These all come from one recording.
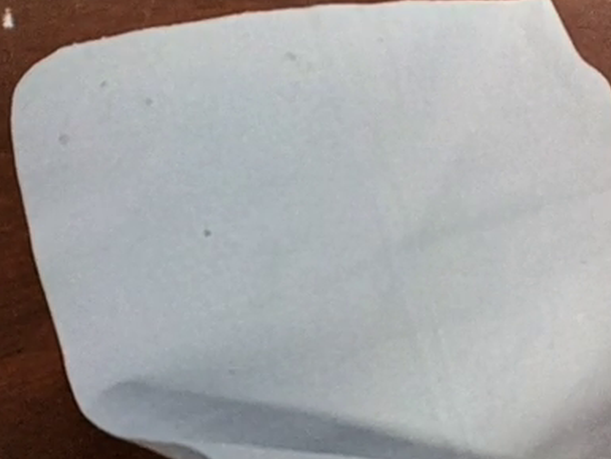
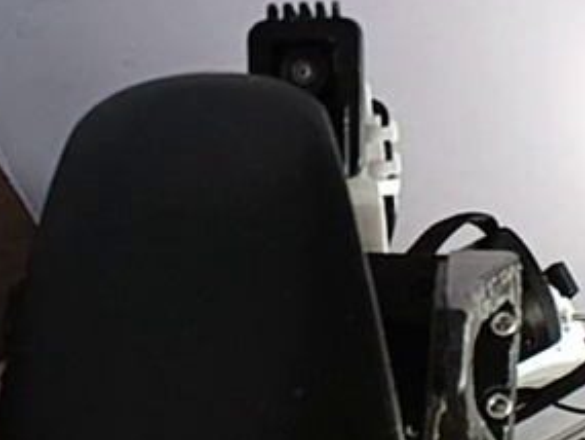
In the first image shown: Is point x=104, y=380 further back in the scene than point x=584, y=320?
No.

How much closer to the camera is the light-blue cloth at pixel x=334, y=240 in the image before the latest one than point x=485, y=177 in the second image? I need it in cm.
63.6 centimetres.

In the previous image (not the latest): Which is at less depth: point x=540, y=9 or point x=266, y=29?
Point x=266, y=29.

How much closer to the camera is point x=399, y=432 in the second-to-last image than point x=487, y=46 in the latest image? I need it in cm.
60.5 centimetres.

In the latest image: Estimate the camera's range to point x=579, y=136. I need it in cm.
Approximately 71.2 centimetres.

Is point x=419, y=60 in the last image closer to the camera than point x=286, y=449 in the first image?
No.

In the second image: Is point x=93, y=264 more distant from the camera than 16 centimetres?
No.

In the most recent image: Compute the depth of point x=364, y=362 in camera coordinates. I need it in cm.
Approximately 10.3 centimetres.

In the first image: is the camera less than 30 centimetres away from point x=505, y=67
Yes.

